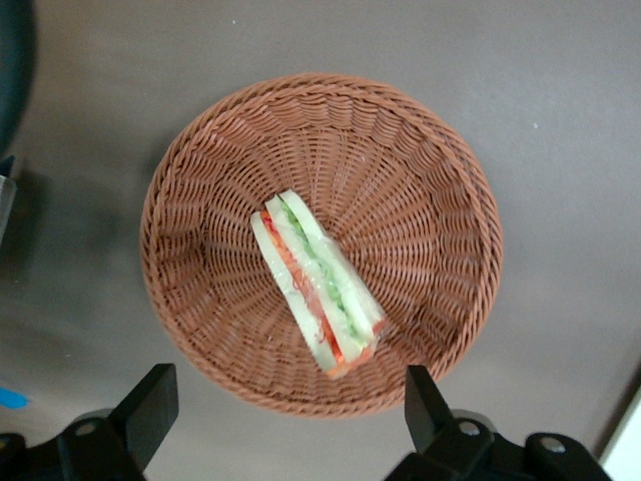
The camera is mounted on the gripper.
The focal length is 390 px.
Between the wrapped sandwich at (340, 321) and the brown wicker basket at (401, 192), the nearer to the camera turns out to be the wrapped sandwich.
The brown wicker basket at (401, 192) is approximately 28.7cm in width.
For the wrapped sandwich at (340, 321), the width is 5.4cm.
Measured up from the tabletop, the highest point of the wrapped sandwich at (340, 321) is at 12.9cm.
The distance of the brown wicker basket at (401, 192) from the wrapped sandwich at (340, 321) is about 13.1cm.
